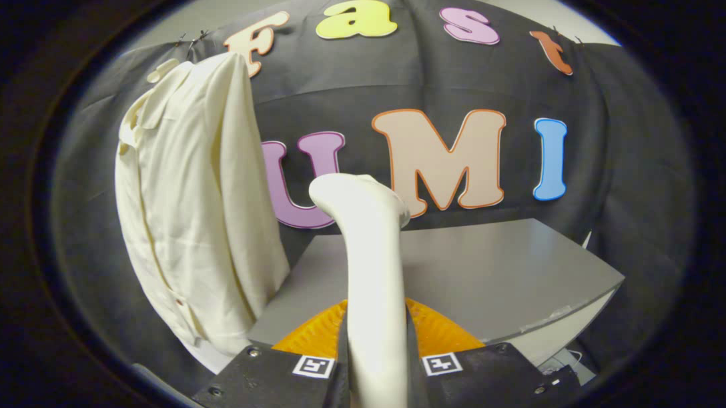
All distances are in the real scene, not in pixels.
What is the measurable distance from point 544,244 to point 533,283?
0.16 meters

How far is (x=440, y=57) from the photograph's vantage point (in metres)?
0.43

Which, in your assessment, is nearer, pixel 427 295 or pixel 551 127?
pixel 427 295

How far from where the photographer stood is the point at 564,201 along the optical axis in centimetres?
50.7

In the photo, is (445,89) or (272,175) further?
(272,175)

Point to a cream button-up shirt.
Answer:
(193, 199)

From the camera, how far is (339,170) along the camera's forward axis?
21.57 inches

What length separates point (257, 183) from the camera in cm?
25.2

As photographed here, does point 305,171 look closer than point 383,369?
No

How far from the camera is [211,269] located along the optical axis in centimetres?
20.3

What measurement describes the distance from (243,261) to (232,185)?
0.10 meters

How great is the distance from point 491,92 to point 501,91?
0.123 ft

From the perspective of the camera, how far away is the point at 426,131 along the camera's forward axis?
0.50 meters

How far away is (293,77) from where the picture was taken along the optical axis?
471 millimetres

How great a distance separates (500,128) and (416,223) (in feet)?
1.28

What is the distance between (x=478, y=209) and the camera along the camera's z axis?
0.56 meters

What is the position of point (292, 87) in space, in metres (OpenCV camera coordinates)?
(-0.191, -0.352, 0.479)

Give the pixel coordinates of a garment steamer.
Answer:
(371,280)

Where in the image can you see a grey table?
(483, 273)

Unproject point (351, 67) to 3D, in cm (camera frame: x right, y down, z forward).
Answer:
(-3.8, -40.6, 46.1)
